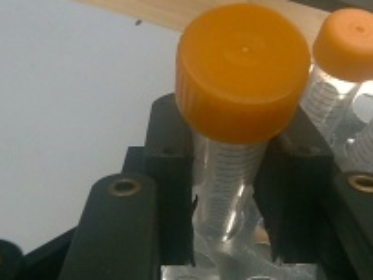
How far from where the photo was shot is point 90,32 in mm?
292

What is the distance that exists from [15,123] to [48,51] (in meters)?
0.062

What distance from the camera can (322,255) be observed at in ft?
0.261

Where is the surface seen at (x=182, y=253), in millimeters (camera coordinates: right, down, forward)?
(-1, 22, 79)

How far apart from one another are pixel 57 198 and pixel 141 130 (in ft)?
0.205

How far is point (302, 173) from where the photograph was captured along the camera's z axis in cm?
7.3

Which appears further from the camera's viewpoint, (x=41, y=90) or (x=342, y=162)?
(x=41, y=90)

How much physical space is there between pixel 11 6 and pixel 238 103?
305mm

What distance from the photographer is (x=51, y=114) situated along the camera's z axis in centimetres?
24.9

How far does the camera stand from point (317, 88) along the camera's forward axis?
0.415 ft

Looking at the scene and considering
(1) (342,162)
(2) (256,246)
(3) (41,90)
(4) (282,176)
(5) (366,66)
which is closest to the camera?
(4) (282,176)

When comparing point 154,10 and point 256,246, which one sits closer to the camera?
point 256,246

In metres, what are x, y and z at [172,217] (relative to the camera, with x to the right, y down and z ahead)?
(-0.003, 0.015, 0.077)

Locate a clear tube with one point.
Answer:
[227,138]

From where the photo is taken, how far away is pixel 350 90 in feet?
0.389

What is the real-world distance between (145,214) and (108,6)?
309 mm

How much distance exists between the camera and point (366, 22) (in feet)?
0.371

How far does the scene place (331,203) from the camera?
0.239 feet
